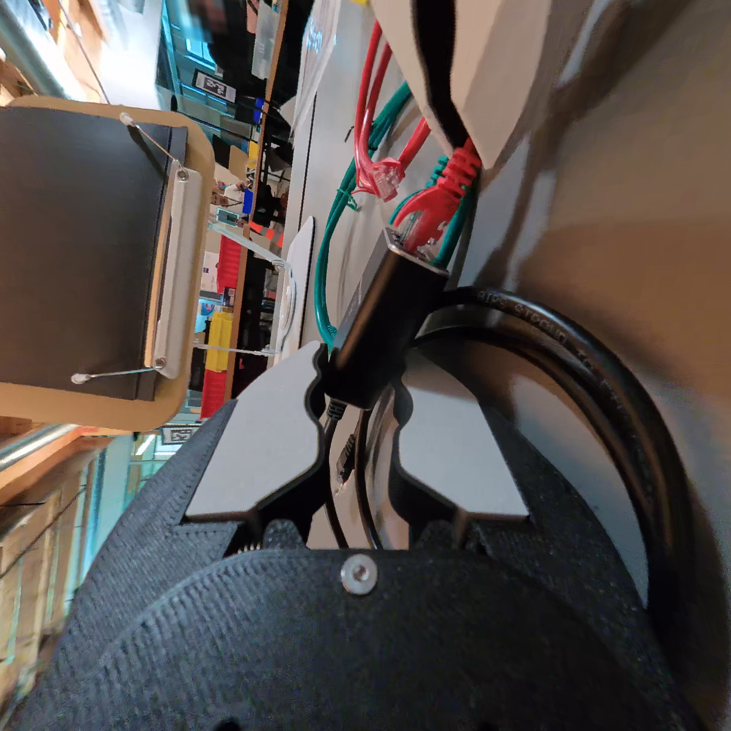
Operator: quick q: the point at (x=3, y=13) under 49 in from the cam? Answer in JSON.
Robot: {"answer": false}
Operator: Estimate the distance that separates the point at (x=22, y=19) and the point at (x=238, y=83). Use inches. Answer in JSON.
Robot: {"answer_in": 83.3}
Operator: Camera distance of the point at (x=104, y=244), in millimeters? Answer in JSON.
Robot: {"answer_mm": 317}
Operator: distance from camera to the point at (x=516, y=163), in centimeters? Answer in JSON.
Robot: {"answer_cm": 10.9}
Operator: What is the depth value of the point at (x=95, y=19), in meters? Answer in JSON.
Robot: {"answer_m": 4.811}
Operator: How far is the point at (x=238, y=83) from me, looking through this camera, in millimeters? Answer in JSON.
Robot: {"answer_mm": 2329}
